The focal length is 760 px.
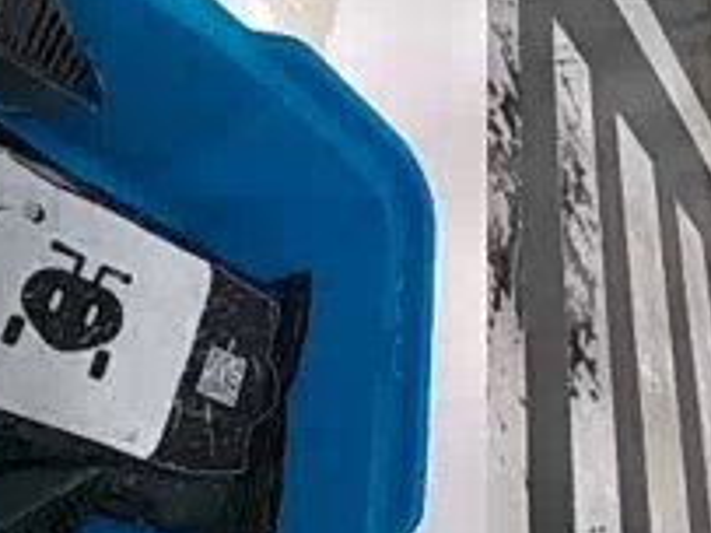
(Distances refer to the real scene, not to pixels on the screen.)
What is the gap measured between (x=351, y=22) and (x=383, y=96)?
0.131ft

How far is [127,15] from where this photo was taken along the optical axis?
0.628 ft

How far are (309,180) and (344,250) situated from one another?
0.025m

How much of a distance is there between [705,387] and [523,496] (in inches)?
85.00

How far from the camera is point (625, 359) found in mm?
2870

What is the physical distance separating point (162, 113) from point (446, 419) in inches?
8.70

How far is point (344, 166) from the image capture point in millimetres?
238

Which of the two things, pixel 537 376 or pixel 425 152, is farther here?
pixel 537 376

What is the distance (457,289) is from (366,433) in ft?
0.688

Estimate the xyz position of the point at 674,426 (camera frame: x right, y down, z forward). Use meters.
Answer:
(1.353, 0.679, 3.190)

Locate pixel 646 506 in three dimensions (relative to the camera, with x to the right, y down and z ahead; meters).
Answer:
(1.050, 0.870, 2.707)

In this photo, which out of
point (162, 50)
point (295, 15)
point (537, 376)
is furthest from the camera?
point (537, 376)

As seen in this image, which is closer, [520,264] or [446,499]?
[446,499]

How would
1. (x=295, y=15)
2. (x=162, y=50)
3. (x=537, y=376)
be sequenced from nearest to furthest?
(x=162, y=50), (x=295, y=15), (x=537, y=376)

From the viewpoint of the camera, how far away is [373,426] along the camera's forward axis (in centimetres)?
21.5

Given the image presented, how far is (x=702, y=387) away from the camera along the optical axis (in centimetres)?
365.8

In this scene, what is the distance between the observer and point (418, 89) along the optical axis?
43.2cm

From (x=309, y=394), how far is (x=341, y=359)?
14mm

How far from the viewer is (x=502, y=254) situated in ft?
7.321

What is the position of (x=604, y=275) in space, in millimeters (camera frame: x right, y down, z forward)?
(946, 35, 2884)

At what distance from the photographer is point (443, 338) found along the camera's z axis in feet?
1.284

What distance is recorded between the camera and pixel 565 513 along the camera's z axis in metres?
2.176

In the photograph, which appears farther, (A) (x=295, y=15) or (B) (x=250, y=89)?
(A) (x=295, y=15)
